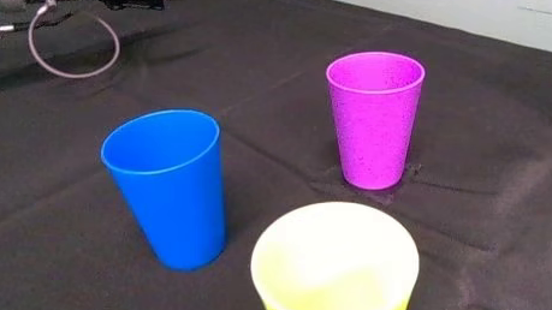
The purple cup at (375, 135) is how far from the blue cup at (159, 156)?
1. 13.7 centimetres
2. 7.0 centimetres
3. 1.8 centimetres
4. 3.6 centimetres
1.
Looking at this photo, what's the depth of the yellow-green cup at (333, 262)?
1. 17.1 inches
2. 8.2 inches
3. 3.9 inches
2.
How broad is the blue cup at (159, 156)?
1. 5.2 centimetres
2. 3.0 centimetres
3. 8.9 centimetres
1.
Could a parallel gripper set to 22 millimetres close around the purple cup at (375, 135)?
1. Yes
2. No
2.
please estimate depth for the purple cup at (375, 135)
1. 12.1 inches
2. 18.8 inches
1.
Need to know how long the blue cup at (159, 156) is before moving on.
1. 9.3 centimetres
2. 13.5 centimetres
1.
